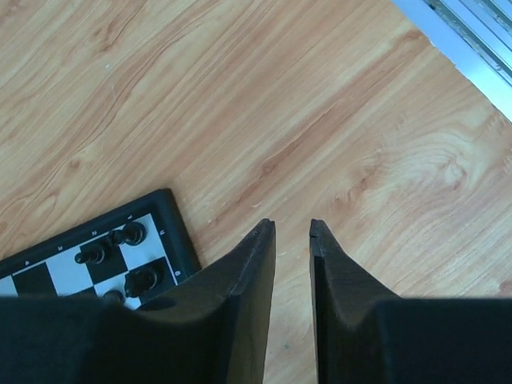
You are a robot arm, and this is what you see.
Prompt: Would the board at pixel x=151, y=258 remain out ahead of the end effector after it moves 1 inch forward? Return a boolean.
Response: true

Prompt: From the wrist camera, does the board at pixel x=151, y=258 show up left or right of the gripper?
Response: left

